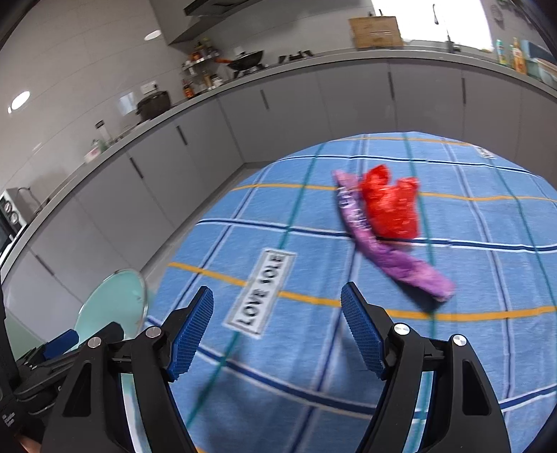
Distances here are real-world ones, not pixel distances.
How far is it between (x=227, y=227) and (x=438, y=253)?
0.246 meters

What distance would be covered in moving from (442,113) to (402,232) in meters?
1.209

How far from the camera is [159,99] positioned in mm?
1223

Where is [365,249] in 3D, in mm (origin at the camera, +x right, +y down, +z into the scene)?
(81, 21, 192)

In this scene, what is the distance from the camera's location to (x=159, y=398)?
0.039 meters

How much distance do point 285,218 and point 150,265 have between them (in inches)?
50.95

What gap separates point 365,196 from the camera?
0.209 metres

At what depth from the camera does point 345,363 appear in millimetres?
130

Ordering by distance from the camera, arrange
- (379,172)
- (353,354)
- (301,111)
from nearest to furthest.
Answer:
(353,354)
(379,172)
(301,111)

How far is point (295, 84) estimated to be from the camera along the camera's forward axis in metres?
1.155

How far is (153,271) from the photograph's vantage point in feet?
4.069

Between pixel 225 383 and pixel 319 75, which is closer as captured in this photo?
pixel 225 383

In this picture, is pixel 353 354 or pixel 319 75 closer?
pixel 353 354

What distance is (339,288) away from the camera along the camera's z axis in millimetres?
178

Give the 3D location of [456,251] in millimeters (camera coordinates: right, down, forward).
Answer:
(172, 23, 161)

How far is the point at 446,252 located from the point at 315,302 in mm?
137

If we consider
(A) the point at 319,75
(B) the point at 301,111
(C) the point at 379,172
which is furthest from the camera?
(B) the point at 301,111

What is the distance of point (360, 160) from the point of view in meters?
0.312

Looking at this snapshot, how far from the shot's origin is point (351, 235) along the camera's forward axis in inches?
8.73

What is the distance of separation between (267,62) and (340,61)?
95.4cm

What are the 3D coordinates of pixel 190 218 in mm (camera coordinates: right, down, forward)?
(-621, -56, 1464)

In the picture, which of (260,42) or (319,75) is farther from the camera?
(260,42)

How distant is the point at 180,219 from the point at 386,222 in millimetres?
1436
